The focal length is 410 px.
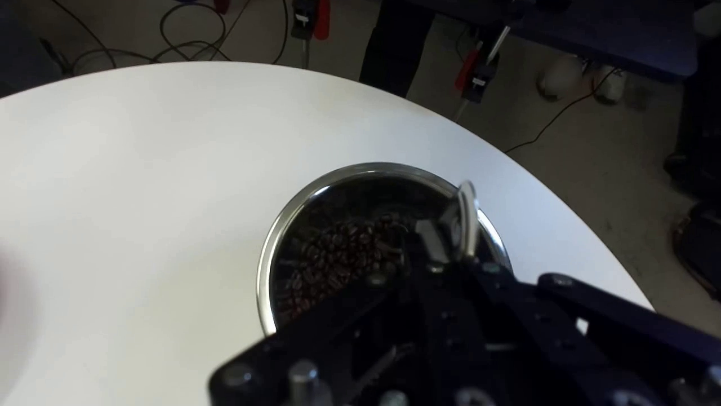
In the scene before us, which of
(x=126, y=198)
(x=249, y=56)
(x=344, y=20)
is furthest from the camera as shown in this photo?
(x=344, y=20)

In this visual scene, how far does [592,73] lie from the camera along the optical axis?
1.54 m

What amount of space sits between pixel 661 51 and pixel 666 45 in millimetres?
11

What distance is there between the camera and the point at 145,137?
1.361ft

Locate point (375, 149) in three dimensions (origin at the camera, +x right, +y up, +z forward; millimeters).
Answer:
(17, 57, 442)

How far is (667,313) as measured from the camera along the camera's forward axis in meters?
1.24

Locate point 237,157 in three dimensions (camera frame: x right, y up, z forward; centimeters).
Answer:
(-12.4, 4.6, 42.0)

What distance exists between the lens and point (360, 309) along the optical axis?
4.18 inches

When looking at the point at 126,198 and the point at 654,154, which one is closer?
the point at 126,198

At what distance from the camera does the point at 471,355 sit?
0.08m

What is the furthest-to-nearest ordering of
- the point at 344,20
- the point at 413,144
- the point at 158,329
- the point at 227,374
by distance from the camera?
the point at 344,20 → the point at 413,144 → the point at 158,329 → the point at 227,374

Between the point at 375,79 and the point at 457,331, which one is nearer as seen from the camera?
the point at 457,331

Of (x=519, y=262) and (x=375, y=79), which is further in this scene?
(x=375, y=79)

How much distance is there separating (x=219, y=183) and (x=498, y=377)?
374mm

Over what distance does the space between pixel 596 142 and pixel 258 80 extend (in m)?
1.35

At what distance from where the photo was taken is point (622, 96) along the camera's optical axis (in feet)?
5.01

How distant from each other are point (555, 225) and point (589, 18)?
0.21m

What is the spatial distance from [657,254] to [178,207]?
4.752ft

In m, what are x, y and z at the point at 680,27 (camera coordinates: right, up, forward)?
(0.331, 0.180, 0.427)

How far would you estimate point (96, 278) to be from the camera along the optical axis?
0.36 m

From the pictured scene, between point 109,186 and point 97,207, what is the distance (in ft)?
0.07

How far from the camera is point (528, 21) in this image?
403 mm

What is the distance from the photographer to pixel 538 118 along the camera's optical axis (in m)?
1.44
